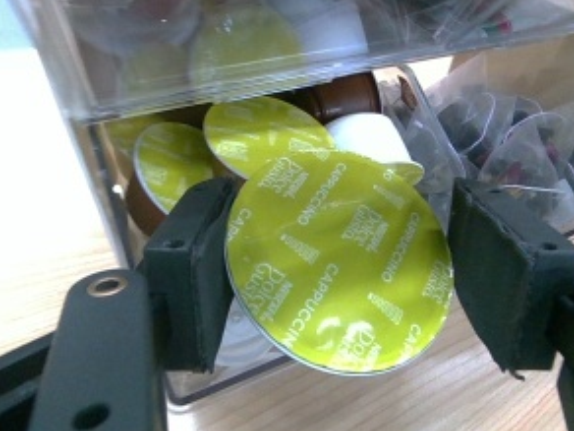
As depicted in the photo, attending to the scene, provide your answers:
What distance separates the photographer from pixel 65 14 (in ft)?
0.388

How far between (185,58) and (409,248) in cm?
9.5

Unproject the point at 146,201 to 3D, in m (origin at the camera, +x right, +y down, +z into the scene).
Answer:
(-0.051, -0.005, 0.160)

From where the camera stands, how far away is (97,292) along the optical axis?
0.236 feet

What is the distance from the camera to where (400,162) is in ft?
0.563

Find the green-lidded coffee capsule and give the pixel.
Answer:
(339, 262)

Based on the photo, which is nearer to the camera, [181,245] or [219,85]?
[181,245]

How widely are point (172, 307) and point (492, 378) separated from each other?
19.1 centimetres

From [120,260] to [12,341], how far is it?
0.132m

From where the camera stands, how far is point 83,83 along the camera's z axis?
0.417 ft

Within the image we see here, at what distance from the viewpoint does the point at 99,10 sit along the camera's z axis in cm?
12.2

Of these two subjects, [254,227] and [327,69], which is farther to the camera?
[327,69]

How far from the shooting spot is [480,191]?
0.090 metres

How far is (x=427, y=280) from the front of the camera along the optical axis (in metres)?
0.083

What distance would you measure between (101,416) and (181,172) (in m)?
0.126

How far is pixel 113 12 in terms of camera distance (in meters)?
0.123

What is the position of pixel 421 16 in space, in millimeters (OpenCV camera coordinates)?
(50, -74, 156)

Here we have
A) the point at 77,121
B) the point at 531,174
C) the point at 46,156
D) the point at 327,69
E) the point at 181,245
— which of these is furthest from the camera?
the point at 46,156
